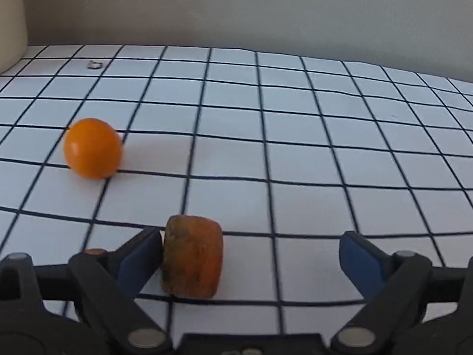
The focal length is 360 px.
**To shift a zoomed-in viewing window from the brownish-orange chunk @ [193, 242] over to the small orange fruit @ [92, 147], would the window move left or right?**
left

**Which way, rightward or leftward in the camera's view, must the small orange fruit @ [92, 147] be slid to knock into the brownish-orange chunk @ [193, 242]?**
rightward

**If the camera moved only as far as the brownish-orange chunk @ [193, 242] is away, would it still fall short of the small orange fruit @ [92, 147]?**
yes

